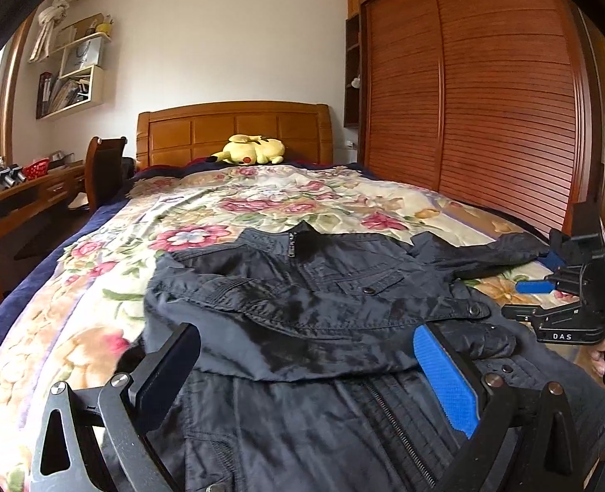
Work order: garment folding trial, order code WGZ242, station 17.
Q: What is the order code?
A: The order code is WGZ242.
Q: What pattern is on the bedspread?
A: Large colorful flowers and leaves
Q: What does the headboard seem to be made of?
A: The headboard seems to be made of wood.
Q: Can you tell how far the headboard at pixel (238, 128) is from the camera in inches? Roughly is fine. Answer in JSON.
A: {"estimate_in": 63}
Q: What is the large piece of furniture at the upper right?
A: It is a reddish-brown wardrobe with slatted doors.
